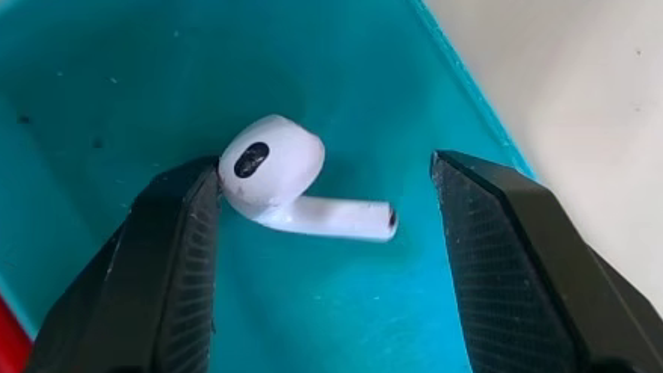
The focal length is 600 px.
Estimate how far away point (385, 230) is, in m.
0.102
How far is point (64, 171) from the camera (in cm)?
10.5
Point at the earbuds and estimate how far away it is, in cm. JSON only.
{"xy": [275, 172], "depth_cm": 9.4}
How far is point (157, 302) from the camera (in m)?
0.063
